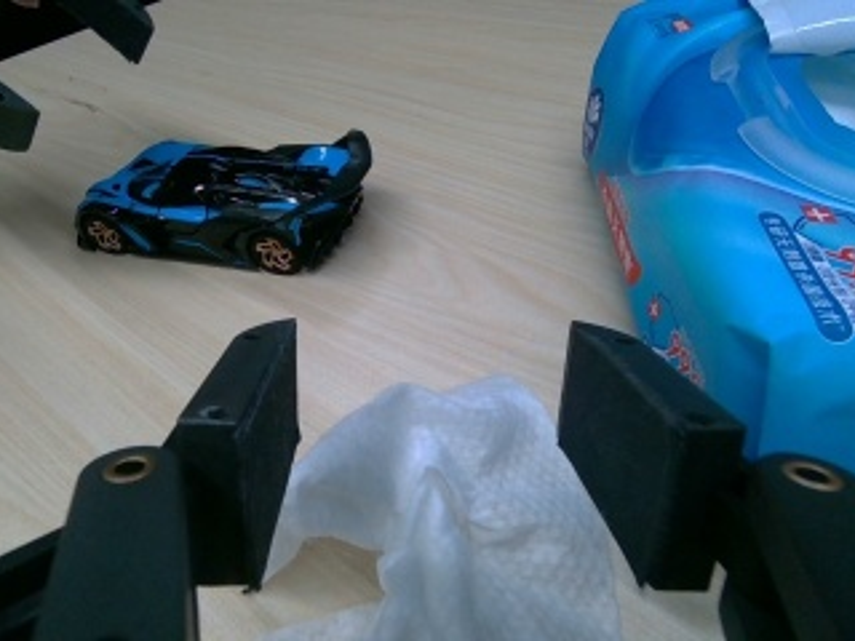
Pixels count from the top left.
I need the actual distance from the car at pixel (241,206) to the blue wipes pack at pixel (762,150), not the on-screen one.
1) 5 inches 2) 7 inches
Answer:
2
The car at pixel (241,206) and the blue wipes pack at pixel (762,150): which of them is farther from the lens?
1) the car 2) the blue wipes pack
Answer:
1
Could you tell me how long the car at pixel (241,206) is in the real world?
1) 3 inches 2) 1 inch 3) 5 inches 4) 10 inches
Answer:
3
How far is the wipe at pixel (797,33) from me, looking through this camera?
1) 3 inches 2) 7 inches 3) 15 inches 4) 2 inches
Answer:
2
